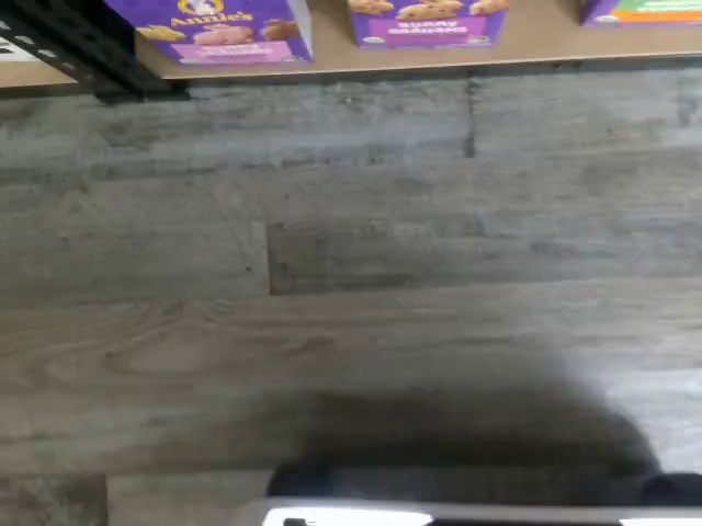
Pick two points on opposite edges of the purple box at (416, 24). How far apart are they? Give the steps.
Real size ≈ 13.6 cm
Edge pixels: (353, 24), (502, 24)
Size in the image = 502 - 353 = 149 px
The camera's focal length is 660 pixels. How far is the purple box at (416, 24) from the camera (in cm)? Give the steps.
Distance = focal length * real size / size in the image = 660 * 13.6 / 149 = 60.2 cm
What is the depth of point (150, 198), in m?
0.77
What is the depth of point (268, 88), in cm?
75.8
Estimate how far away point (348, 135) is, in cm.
75.0
